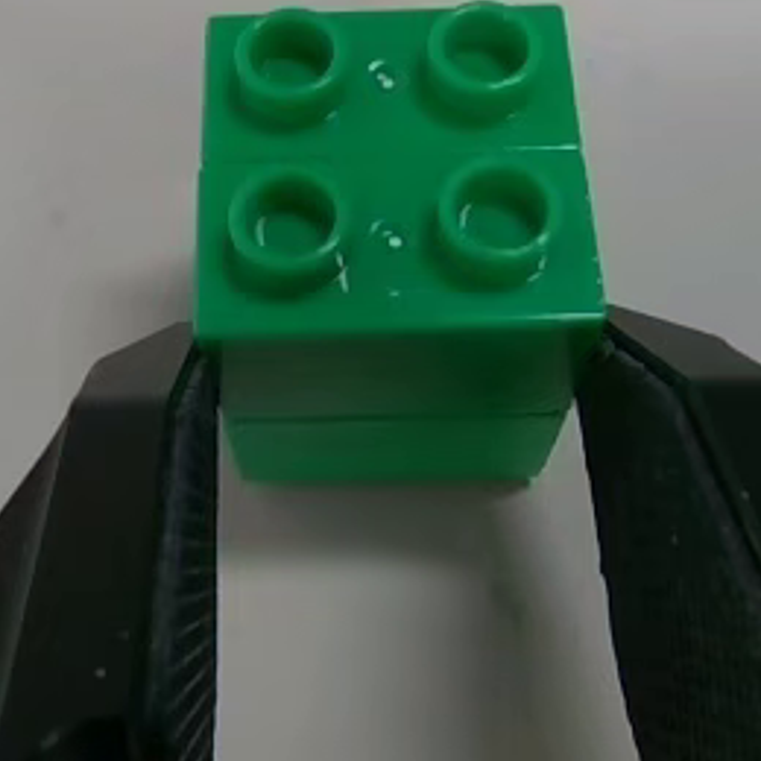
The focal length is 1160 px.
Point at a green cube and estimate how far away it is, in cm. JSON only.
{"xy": [399, 276], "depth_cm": 9.2}
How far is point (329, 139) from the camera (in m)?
0.098
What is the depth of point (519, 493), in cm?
10.7
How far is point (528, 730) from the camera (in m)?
0.100
